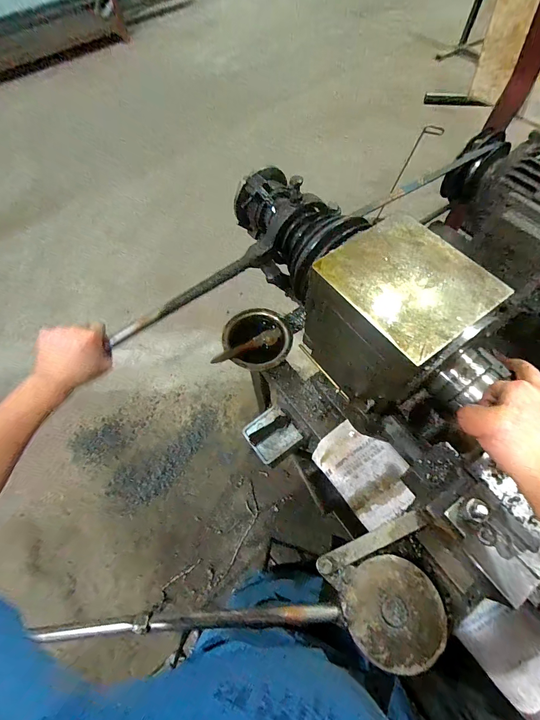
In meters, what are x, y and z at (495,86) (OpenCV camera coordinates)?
(0.469, -0.570, 0.684)

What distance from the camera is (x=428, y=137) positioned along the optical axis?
4.130 ft

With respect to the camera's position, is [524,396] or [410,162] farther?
[410,162]

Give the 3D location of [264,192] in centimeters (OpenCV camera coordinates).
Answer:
(-0.9, -25.6, 50.4)

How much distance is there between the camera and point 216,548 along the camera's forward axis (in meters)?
1.158

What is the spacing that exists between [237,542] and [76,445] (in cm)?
77.7

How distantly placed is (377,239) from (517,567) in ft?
1.275

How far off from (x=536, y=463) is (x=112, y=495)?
1379 mm

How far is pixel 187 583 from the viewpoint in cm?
111.7

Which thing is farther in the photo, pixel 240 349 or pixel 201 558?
pixel 201 558

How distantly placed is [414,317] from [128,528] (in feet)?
4.287

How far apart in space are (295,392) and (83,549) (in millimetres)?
1112

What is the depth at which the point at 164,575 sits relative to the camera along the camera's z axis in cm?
114.8

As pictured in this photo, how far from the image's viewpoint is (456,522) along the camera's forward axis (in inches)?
12.56

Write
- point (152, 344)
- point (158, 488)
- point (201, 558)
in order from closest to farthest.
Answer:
point (201, 558) → point (158, 488) → point (152, 344)

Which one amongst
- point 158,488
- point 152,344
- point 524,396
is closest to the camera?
point 524,396

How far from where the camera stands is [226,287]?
160.9cm

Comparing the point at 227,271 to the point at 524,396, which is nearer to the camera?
the point at 524,396

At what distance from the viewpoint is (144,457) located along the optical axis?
1.342 m

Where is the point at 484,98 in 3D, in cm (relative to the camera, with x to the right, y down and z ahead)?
(46.8, -57.2, 71.9)

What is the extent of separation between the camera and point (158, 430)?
4.552 feet

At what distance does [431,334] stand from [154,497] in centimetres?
124.8

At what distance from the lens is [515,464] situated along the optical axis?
0.289m
